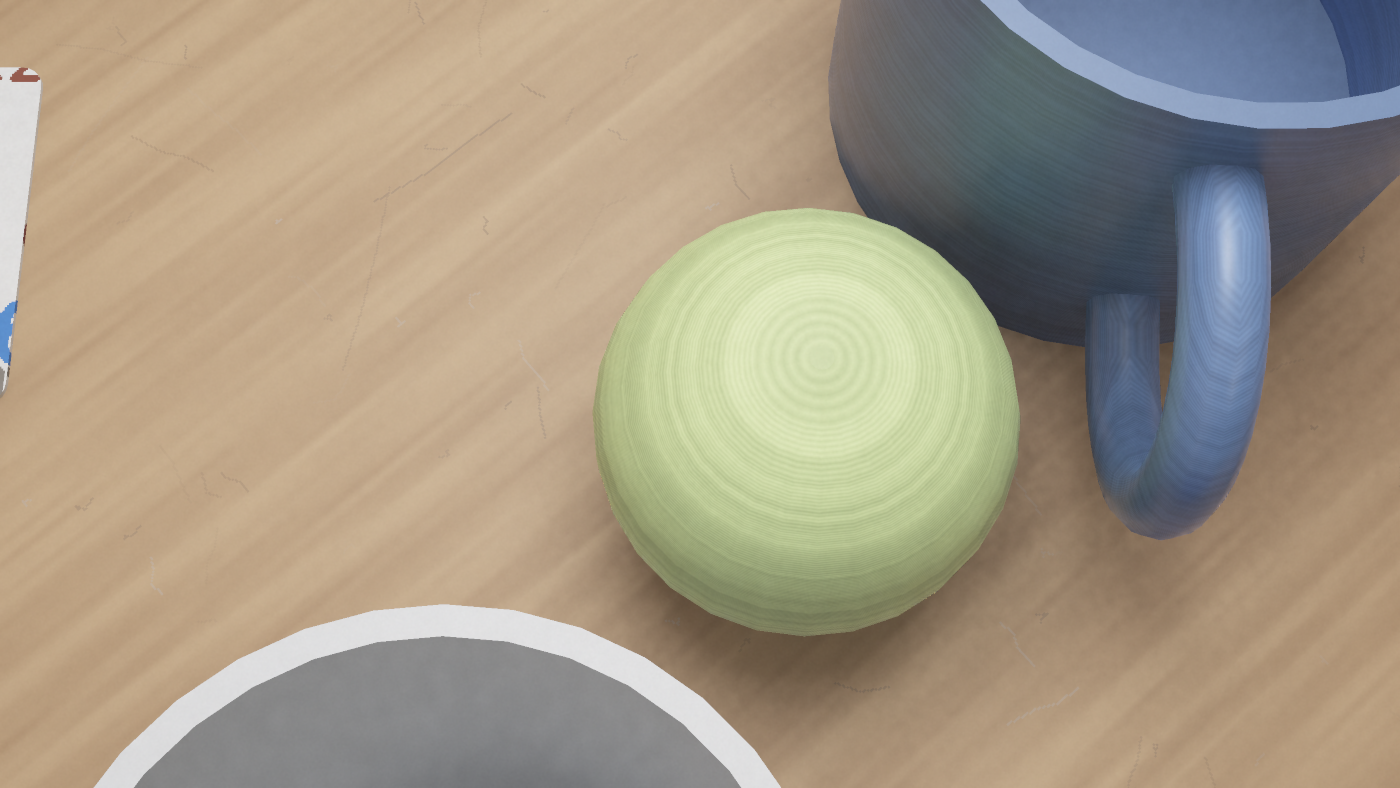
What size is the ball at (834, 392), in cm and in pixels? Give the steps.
Actual size ≈ 5.2 cm
Edge pixels: (655, 571), (956, 271)
Apparent size = √((956 - 655)² + (571 - 271)²) = 425 px
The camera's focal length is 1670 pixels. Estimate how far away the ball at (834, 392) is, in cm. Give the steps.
Distance from the camera = focal length × actual size / apparent size = 1670 × 5.2 / 425 = 20.4 cm
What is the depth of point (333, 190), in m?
0.253
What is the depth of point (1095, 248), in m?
0.212
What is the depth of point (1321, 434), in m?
0.244
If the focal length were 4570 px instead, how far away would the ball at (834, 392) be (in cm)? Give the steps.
Distance from the camera = focal length × actual size / apparent size = 4570 × 5.2 / 425 = 55.9 cm
